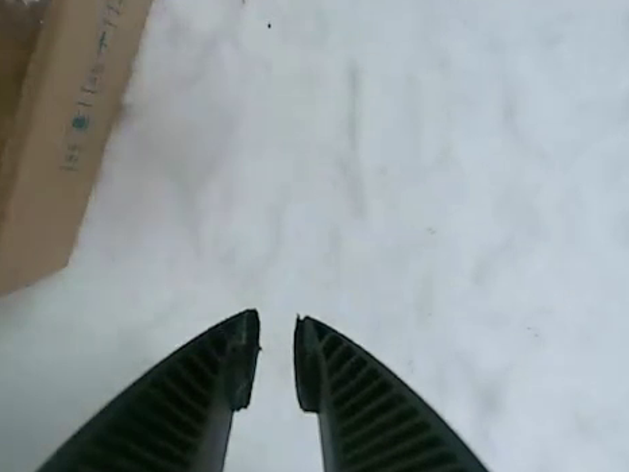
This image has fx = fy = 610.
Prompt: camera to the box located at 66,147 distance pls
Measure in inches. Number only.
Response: 6.5

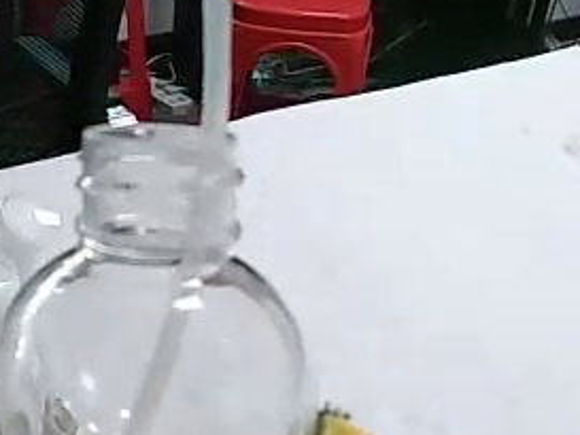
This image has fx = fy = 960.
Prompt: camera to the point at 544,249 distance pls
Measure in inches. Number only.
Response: 21.2

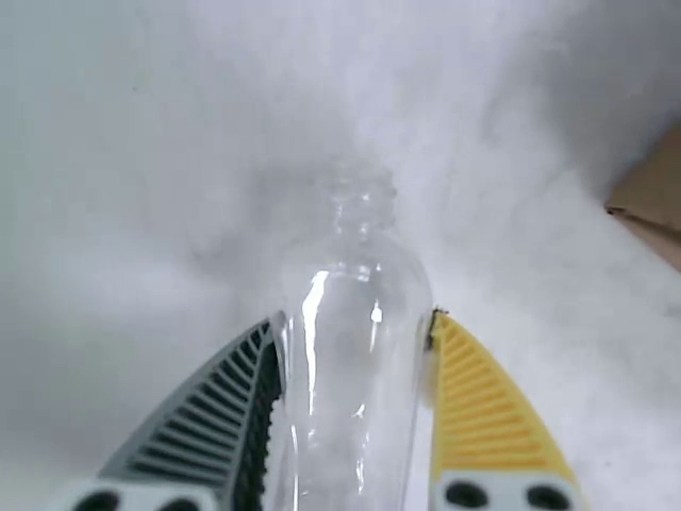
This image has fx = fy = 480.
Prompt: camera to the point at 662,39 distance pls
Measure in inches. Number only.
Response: 4.1

